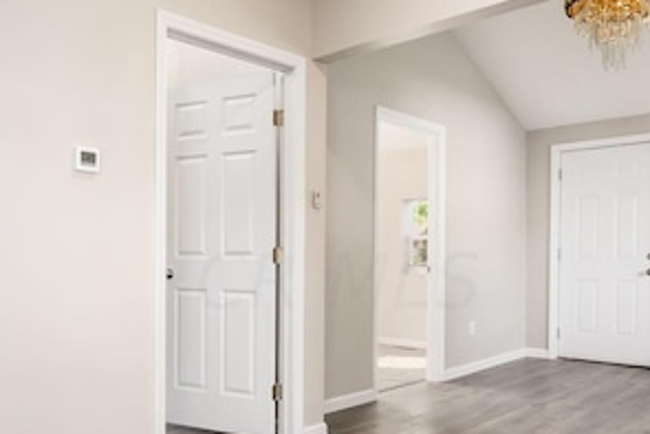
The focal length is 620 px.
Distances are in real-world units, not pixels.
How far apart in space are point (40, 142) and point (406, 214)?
5.42m

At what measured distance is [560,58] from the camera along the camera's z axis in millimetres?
5673

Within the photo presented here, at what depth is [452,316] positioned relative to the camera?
5.48 meters

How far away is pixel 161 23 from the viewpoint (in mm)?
2883

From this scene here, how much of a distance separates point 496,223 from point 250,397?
360cm

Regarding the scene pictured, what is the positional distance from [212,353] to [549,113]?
14.6 ft

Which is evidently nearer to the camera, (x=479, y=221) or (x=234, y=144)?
(x=234, y=144)

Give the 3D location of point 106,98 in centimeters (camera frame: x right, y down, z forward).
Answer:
(-90, -48, 266)

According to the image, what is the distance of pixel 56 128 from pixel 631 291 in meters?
5.41

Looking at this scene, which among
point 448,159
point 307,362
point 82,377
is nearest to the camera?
point 82,377

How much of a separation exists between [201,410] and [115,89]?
196 cm

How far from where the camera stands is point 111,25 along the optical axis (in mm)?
2709

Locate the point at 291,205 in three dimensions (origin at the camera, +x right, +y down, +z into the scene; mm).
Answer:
(-176, -46, 3420)

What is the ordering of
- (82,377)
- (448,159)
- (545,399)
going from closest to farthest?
(82,377) → (545,399) → (448,159)

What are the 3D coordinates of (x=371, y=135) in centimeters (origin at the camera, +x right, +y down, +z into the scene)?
(35, -59, 475)

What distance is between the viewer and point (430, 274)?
17.3 ft

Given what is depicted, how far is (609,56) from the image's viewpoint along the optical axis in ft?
14.7

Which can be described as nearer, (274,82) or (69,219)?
(69,219)

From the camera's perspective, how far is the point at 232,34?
3.18 metres

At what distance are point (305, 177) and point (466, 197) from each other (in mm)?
2718

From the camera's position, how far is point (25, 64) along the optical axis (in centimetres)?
243

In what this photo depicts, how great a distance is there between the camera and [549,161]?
261 inches

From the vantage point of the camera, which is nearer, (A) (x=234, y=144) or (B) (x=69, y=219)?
(B) (x=69, y=219)
